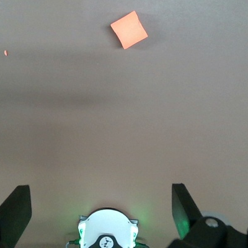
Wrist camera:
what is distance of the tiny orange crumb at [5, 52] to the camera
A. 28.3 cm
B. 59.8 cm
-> B
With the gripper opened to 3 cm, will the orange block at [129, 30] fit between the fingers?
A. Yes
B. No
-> B
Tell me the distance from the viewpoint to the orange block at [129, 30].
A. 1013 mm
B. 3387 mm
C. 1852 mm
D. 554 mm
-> D
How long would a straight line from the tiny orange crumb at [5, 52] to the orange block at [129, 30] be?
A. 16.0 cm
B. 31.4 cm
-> B
